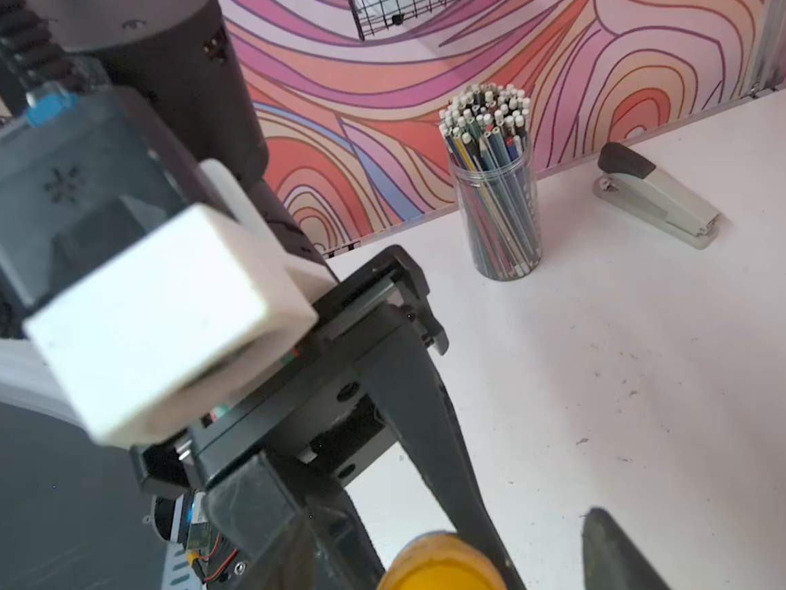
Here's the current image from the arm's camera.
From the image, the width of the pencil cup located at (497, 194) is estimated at 3 inches.
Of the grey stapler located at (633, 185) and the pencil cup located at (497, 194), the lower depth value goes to the pencil cup.
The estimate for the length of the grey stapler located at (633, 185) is 6 inches.
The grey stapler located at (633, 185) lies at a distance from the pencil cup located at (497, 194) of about 7 inches.
